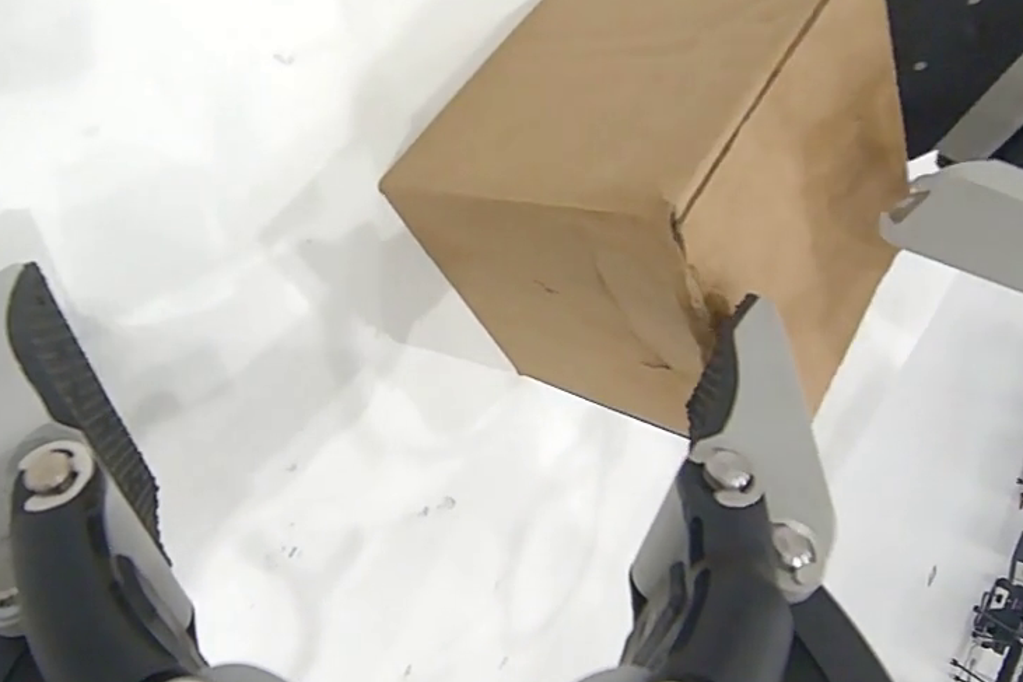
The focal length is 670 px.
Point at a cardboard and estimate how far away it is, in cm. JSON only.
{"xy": [671, 143], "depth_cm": 11.6}
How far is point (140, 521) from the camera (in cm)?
8.1
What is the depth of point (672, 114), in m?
0.121
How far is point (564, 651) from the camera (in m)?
0.255
